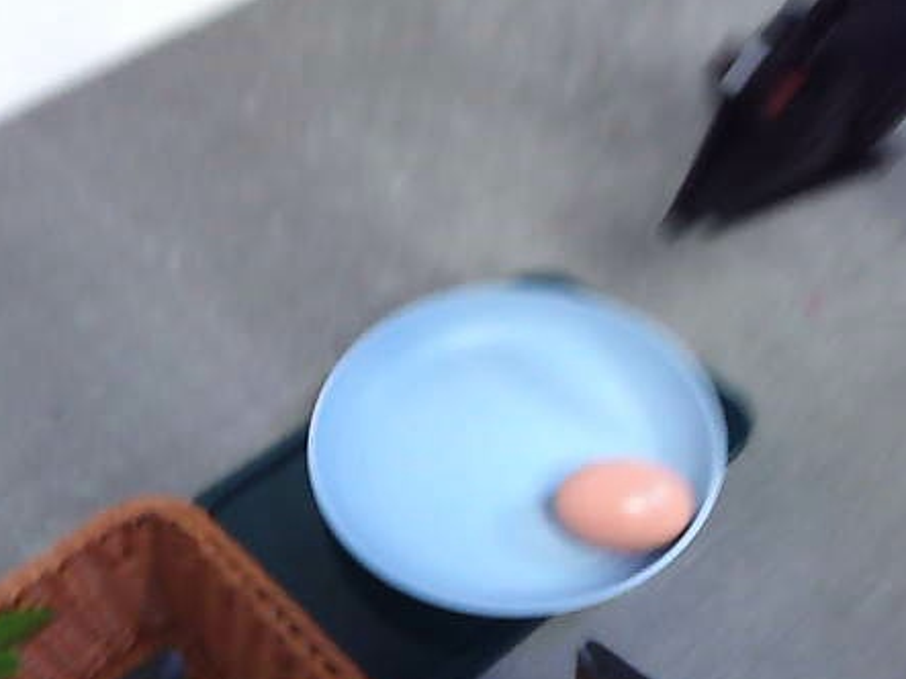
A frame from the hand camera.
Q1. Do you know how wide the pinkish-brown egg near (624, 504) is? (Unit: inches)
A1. Looks like 1.8 in.

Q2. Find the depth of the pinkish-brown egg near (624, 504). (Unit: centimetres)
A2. Close to 44.2 cm.

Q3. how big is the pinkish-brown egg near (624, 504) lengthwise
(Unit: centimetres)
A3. Around 6.6 cm, longest side.

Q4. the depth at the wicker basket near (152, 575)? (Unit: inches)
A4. Its depth is about 17.0 in.

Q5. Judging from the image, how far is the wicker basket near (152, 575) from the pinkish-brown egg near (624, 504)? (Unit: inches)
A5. I get 8.8 in.

